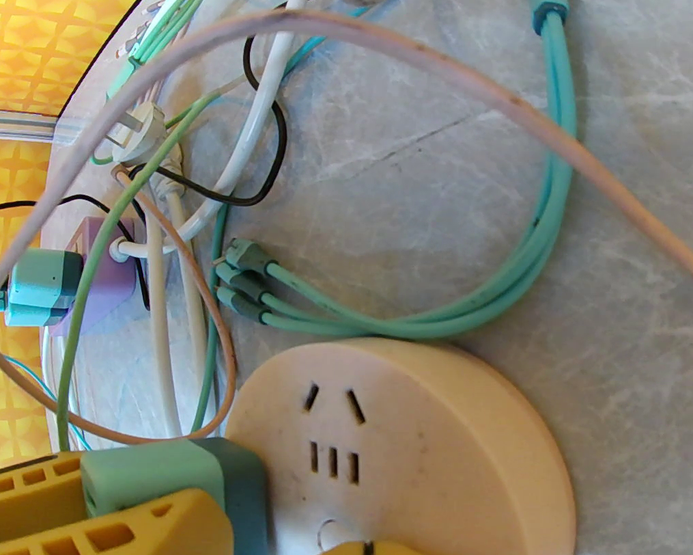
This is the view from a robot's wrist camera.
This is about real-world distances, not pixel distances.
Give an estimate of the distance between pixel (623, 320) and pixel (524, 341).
It's about 0.024 m.
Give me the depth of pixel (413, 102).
Pixel (413, 102) sits about 0.122 m away.
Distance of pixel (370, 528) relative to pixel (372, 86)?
Roughly 0.121 m.
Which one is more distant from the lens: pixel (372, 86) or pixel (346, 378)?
Pixel (372, 86) sits farther back.
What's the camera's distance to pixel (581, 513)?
0.084 m or so.
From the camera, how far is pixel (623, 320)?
Around 0.083 m.
